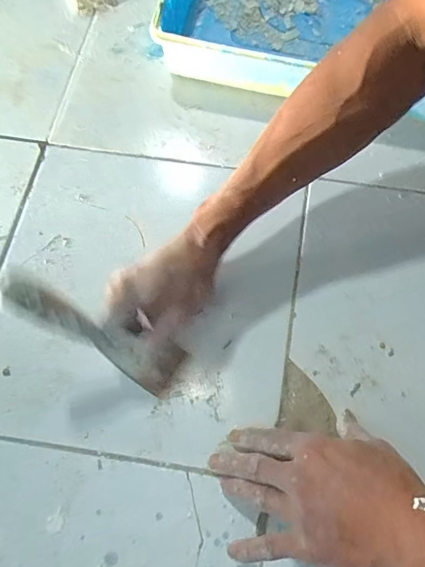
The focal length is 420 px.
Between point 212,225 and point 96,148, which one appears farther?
point 96,148

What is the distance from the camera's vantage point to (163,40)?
0.434 meters

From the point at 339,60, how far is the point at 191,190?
215 millimetres

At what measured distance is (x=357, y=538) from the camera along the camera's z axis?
26.7 centimetres

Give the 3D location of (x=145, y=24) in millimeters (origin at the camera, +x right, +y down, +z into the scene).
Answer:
(-84, -329, 517)

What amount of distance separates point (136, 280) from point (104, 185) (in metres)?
0.166

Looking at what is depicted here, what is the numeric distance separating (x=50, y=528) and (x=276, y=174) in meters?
0.349

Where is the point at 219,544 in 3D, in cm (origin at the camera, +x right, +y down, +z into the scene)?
(0.8, 21.3, 37.2)

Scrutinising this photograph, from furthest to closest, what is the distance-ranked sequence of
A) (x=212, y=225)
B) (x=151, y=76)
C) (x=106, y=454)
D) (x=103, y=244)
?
(x=151, y=76), (x=103, y=244), (x=106, y=454), (x=212, y=225)

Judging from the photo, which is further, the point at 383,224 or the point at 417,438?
the point at 383,224

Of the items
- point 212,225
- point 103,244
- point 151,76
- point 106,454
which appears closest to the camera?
point 212,225

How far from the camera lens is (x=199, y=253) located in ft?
1.151

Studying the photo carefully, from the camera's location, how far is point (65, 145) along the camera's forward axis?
48.8 centimetres

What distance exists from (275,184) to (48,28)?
409 mm

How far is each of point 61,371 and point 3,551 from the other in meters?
0.143

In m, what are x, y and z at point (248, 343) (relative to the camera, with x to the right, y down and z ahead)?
(0.037, 0.056, 0.413)

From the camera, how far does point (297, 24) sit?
49.4 centimetres

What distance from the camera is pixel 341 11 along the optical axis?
19.62 inches

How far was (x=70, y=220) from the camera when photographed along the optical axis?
46.3 cm

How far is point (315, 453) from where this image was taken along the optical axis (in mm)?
311

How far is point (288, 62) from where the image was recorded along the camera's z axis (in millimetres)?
413

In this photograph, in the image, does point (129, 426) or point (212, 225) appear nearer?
point (212, 225)

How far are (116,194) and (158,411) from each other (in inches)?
9.05
